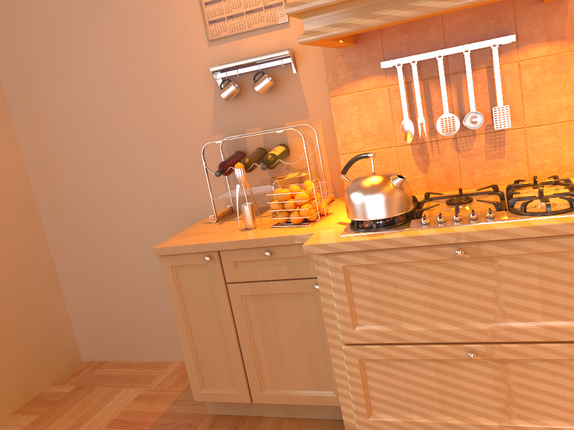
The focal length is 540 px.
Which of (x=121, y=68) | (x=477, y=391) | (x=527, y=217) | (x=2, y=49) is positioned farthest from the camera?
(x=2, y=49)

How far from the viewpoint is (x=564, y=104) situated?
206cm

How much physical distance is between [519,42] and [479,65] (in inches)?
6.3

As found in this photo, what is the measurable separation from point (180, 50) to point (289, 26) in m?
0.58

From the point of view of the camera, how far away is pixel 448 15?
2.11m

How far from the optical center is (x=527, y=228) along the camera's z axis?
1.62 meters

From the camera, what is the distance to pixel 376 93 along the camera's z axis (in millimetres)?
2274

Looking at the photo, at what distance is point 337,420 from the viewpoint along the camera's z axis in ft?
7.62

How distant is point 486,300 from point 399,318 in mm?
293

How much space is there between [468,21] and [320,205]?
36.0 inches

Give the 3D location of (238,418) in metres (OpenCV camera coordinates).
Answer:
(-0.23, 0.95, 2.48)

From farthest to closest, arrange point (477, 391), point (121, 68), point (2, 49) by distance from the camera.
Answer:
point (2, 49), point (121, 68), point (477, 391)

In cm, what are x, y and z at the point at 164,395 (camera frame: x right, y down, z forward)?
(-64, 95, 281)

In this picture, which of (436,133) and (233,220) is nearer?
(436,133)

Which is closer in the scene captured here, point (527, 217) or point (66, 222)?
point (527, 217)

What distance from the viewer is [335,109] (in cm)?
235

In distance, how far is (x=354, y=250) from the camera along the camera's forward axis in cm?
182

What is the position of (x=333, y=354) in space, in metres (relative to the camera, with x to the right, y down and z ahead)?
(0.17, 0.52, 2.00)

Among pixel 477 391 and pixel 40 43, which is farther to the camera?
pixel 40 43

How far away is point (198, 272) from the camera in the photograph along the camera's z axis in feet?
7.45

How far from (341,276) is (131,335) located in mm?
1865

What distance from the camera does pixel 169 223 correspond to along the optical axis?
296cm

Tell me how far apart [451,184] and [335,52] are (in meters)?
0.74
